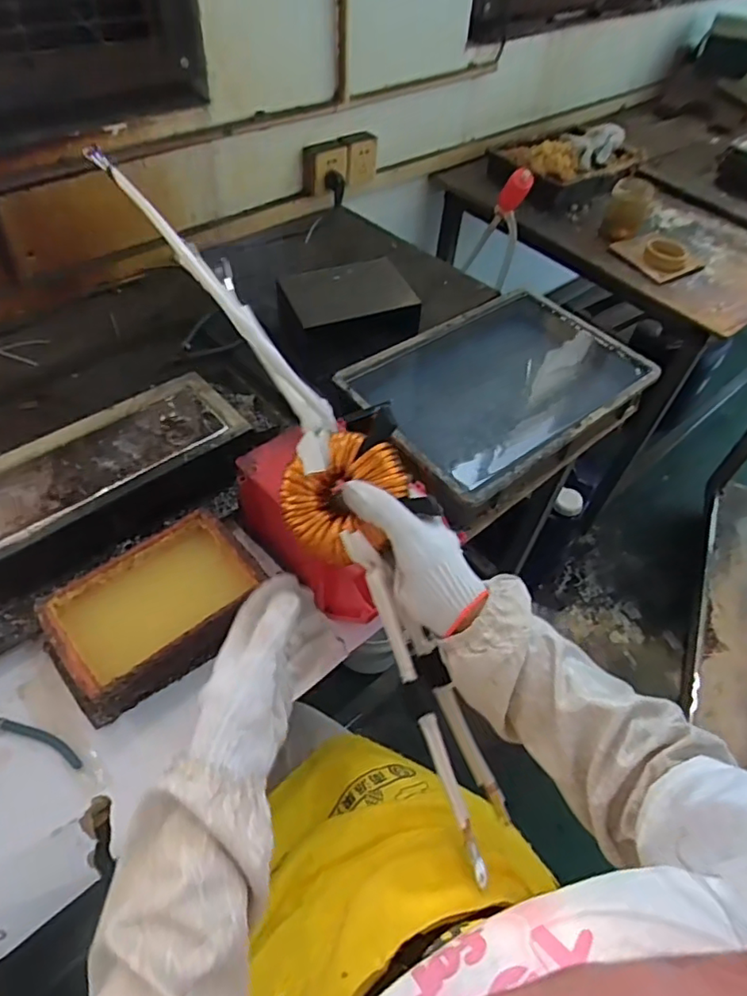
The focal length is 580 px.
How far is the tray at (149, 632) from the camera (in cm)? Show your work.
Edges: (59, 673), (249, 552)
Physical size: about 24.0 cm
Size in the image = sqrt((249 - 59)^2 + (673 - 552)^2) = 225 px
Distance from the camera = focal length * physical size / size in the image = 580 * 24.0 / 225 = 61.9 cm
